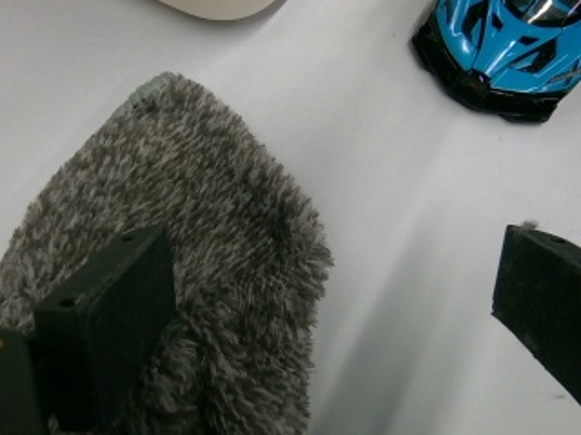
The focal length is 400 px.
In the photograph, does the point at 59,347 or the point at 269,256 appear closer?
the point at 59,347

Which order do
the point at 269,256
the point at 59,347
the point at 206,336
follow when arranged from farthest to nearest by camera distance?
the point at 269,256 > the point at 206,336 > the point at 59,347

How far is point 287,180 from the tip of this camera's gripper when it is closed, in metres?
0.034

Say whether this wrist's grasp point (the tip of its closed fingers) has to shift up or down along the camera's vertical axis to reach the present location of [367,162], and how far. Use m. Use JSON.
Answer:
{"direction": "up", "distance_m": 0.030}

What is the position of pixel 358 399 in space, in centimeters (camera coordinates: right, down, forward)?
(2.2, 6.0, 12.8)

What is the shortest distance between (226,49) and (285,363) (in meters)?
0.134

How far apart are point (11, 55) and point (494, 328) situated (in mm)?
222

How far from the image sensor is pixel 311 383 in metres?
0.129

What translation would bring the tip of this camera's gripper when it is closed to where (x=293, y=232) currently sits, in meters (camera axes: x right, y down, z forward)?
(-0.011, -0.003, 0.012)

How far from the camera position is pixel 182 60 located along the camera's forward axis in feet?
0.562

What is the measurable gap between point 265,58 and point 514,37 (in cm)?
10.2

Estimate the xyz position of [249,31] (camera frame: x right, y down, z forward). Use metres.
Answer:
(-0.018, -0.084, 0.178)

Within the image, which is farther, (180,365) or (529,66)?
(529,66)

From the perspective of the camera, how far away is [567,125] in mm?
165

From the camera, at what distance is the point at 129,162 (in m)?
0.130

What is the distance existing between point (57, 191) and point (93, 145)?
0.74 inches

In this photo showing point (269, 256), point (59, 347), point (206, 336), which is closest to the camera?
point (59, 347)

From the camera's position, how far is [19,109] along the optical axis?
0.161 m

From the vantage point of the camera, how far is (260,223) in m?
0.137

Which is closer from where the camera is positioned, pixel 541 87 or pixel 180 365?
pixel 180 365

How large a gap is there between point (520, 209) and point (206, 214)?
12.0cm

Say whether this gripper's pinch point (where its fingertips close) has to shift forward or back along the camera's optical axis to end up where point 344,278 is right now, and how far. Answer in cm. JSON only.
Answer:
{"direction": "forward", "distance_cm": 2.8}

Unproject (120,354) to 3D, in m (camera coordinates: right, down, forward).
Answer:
(-0.030, 0.024, 0.070)

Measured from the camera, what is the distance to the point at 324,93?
167 mm

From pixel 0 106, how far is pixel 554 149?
0.228m

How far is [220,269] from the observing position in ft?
0.427

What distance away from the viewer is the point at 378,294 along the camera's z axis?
139mm
